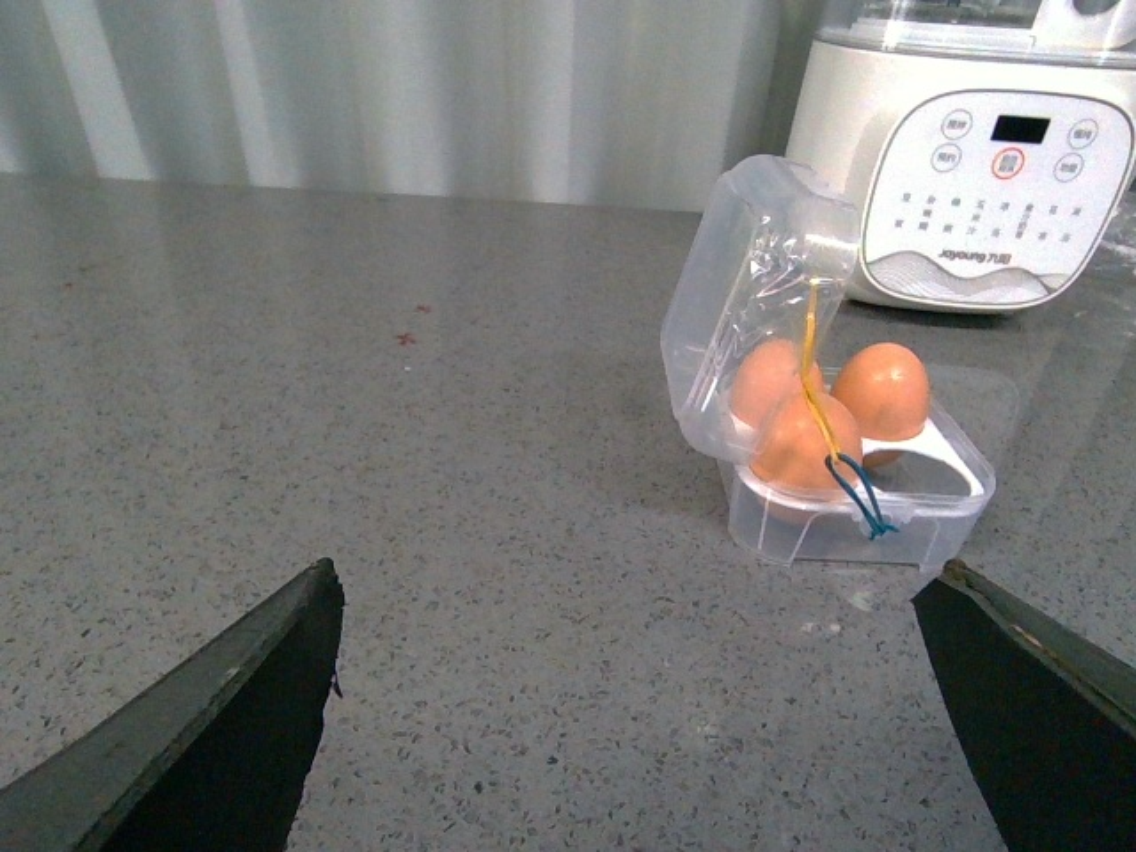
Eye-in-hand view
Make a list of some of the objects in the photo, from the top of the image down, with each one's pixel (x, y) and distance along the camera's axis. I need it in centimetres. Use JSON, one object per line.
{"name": "white kitchen appliance", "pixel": [984, 148], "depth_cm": 42.7}
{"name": "clear plastic container", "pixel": [773, 240], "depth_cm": 21.8}
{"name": "brown egg", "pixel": [771, 373], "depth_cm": 24.6}
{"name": "brown egg", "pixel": [886, 387], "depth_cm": 29.4}
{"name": "brown egg", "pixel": [792, 453], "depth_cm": 26.0}

